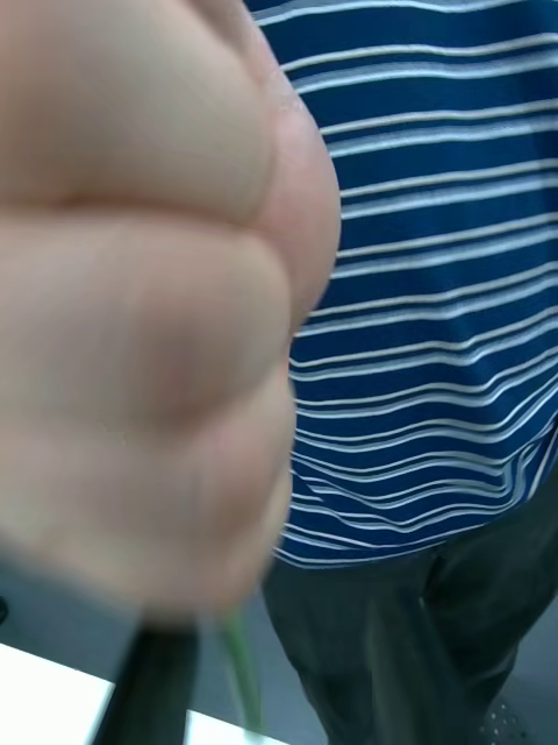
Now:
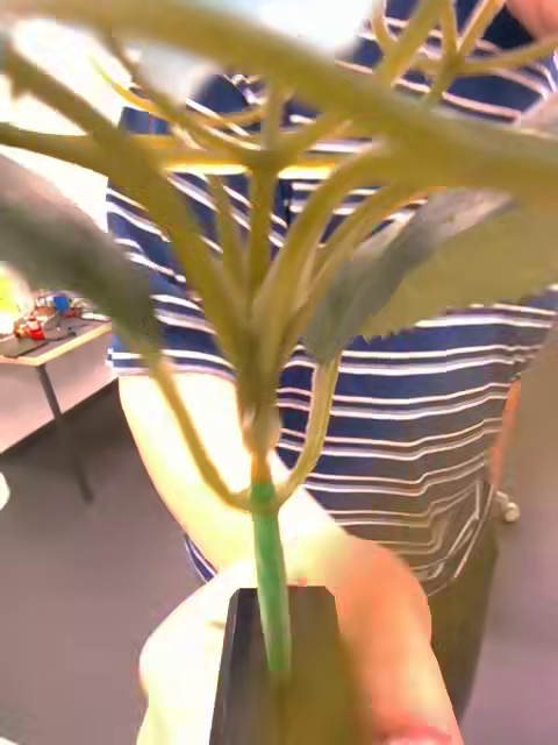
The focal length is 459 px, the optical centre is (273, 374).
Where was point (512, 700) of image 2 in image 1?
out of view
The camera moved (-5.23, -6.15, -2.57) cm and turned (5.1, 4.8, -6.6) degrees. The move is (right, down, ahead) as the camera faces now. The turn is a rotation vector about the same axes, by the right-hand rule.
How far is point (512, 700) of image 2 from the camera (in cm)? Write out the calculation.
In image 1: out of view, so can't triangulate
Depth ≈ 113.2 cm
